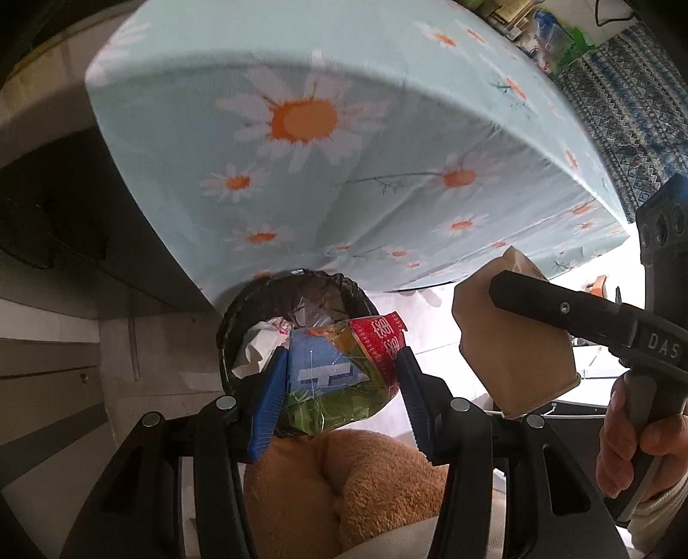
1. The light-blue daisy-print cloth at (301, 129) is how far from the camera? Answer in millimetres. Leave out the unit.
91
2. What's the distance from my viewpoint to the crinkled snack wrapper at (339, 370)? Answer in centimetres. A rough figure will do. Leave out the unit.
11
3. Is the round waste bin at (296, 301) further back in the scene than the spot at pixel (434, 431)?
yes
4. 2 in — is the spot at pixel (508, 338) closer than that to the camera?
no
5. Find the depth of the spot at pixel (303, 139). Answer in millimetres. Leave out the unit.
98
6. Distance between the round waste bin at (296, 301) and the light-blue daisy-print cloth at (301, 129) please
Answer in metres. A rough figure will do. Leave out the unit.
0.38
